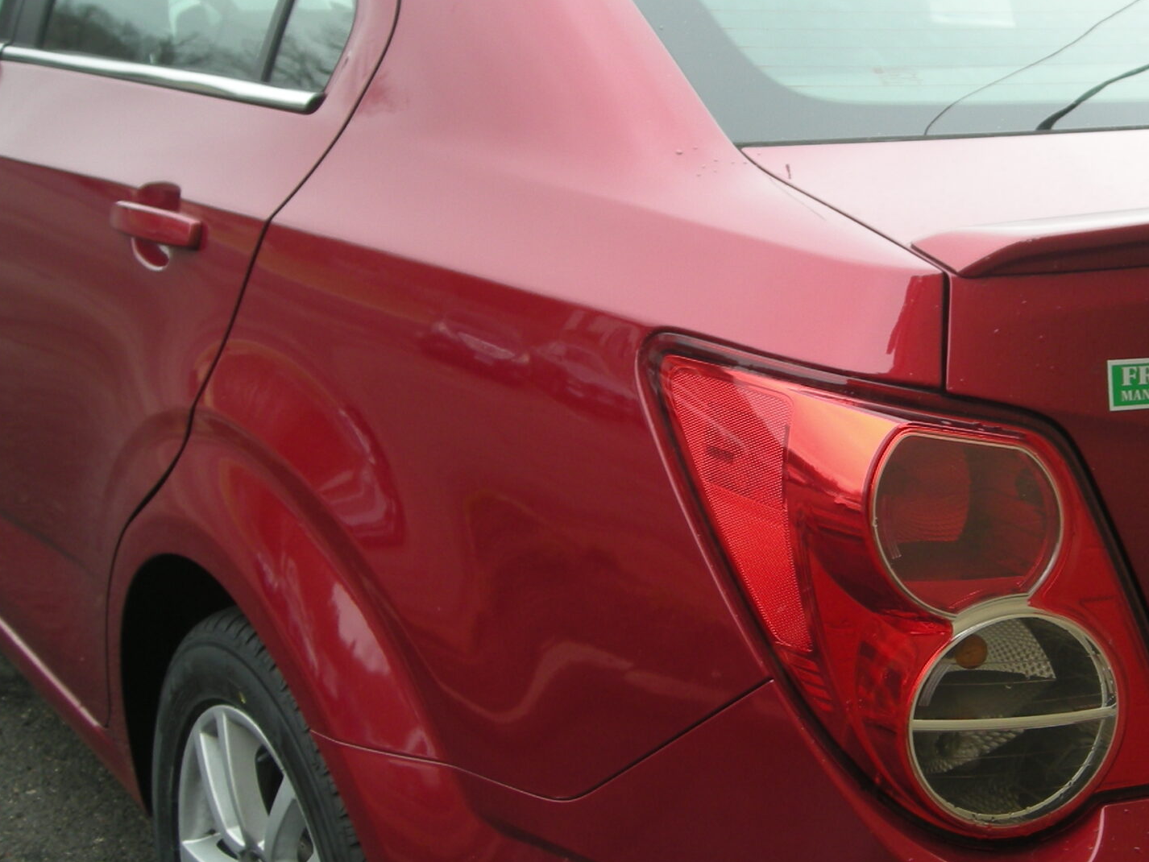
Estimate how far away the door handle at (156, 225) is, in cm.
198.9
